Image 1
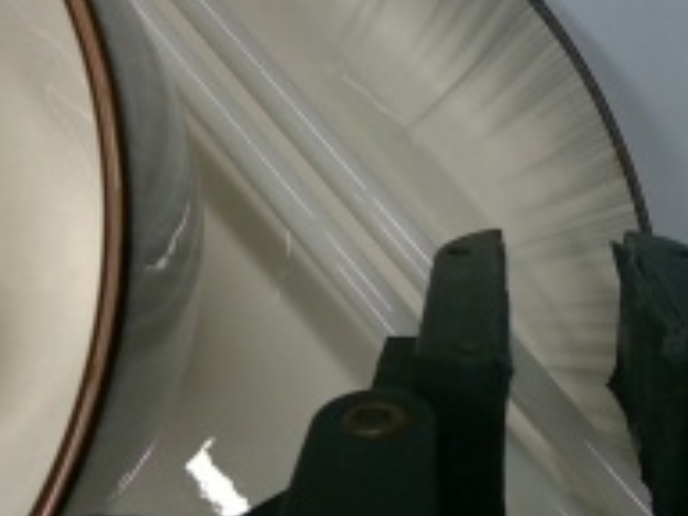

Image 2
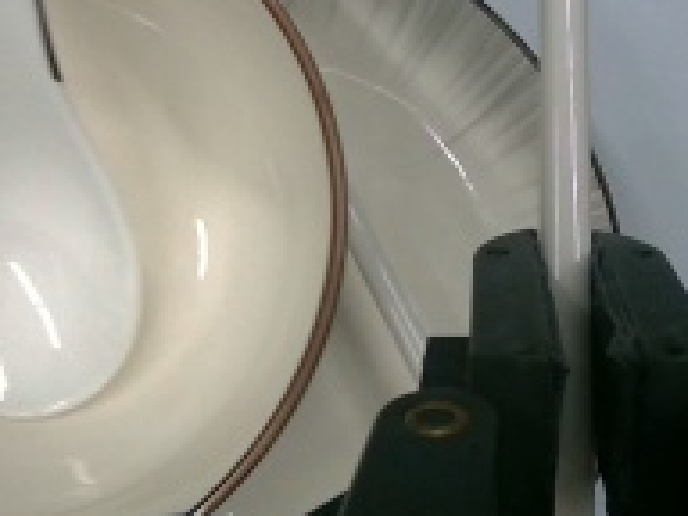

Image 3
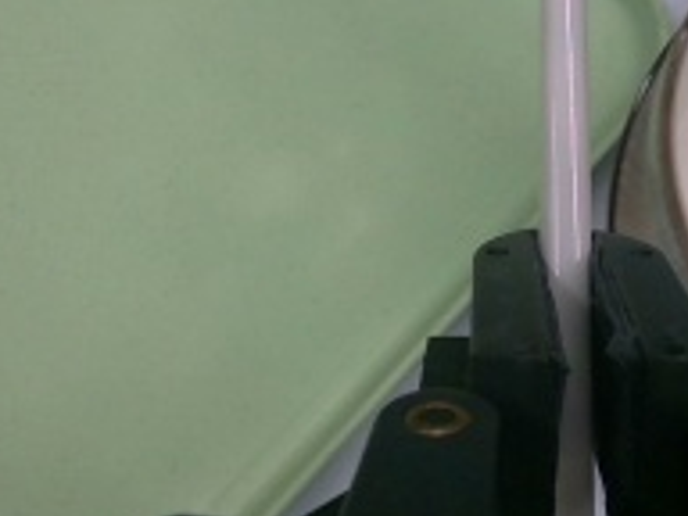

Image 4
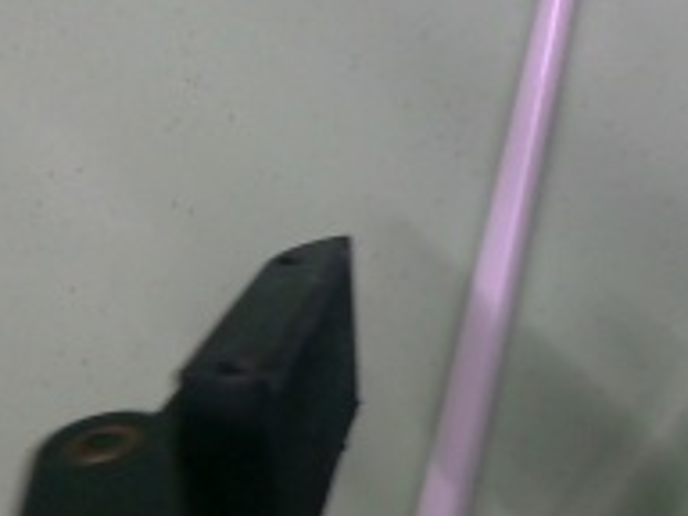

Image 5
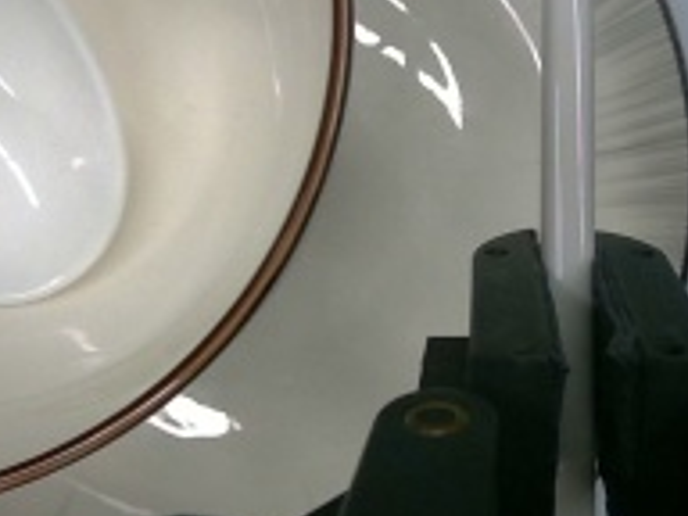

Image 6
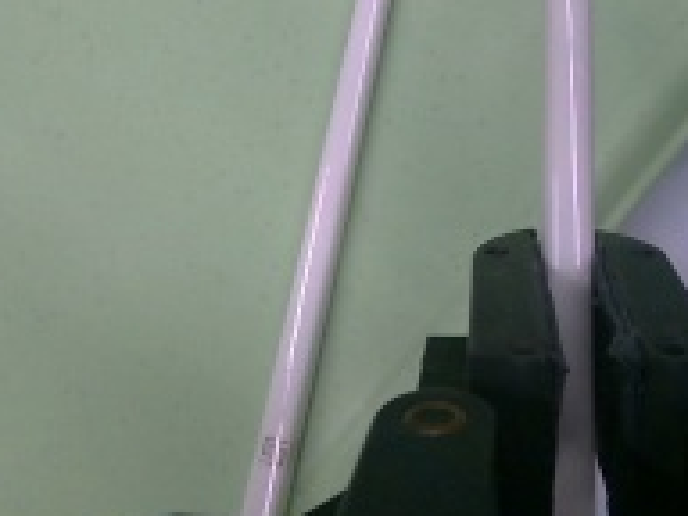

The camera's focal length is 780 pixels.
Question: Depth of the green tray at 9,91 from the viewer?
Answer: 0.161 m

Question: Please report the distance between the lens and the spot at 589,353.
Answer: 0.086 m

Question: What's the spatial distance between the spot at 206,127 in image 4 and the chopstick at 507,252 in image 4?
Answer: 0.055 m

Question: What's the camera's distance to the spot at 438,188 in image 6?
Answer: 0.144 m

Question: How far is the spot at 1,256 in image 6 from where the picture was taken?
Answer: 0.161 m

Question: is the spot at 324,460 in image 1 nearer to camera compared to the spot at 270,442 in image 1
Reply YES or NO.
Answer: YES

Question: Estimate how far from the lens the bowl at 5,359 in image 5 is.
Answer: 0.144 m

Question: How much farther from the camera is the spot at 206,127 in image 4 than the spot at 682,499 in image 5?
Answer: 0.069 m

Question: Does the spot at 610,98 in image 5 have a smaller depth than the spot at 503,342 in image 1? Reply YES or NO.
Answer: NO

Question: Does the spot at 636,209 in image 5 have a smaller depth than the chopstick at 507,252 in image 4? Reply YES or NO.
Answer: NO

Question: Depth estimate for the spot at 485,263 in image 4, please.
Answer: 0.125 m

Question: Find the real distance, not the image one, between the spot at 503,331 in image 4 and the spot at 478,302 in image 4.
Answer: 0.006 m

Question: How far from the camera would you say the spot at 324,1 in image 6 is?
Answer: 0.149 m

